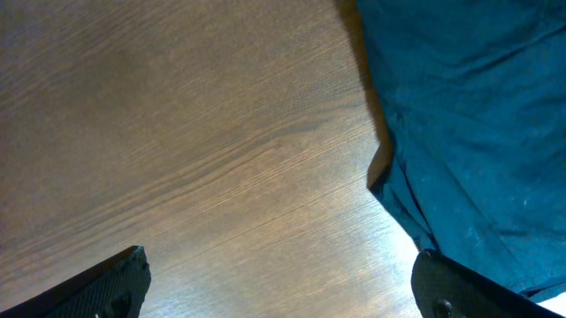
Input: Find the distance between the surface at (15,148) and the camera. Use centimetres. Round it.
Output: 32 cm
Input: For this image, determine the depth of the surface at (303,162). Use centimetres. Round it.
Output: 32 cm
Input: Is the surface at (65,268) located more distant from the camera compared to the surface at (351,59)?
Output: Yes
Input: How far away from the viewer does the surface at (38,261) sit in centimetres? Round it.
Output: 35 cm
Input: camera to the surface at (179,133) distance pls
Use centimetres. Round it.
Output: 32 cm
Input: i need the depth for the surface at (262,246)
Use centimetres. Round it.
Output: 34 cm
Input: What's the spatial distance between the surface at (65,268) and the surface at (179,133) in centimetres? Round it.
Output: 23 cm
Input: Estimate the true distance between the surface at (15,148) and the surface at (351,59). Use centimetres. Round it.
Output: 39 cm
